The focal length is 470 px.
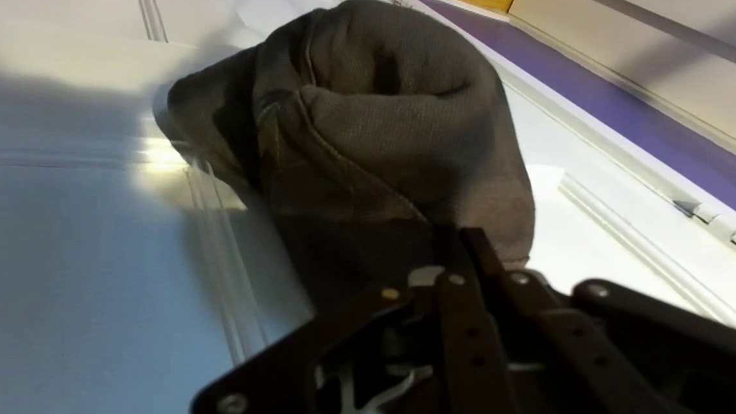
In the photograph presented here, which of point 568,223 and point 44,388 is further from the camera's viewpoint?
point 568,223

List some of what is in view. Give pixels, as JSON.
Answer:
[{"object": "cap", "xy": [403, 126]}]

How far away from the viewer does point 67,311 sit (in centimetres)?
20.6

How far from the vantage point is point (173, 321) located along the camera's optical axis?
21.8cm

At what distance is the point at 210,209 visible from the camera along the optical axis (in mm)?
286

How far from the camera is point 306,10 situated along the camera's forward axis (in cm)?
77.4

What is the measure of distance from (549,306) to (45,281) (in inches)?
8.37

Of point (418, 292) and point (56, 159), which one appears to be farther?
point (56, 159)

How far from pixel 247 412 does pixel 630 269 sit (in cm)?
38.8

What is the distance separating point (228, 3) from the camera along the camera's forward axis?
2.018ft

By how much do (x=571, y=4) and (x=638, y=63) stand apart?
0.911 ft

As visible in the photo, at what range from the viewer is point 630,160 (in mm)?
552

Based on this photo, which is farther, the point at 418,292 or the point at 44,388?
the point at 44,388

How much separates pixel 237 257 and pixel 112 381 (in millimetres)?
88

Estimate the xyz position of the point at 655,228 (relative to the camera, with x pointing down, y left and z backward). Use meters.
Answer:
(0.020, -0.270, -0.442)

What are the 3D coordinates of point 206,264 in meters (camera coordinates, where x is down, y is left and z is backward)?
(0.030, 0.085, -0.251)

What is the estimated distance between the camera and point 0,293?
202mm

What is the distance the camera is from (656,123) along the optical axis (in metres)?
0.860
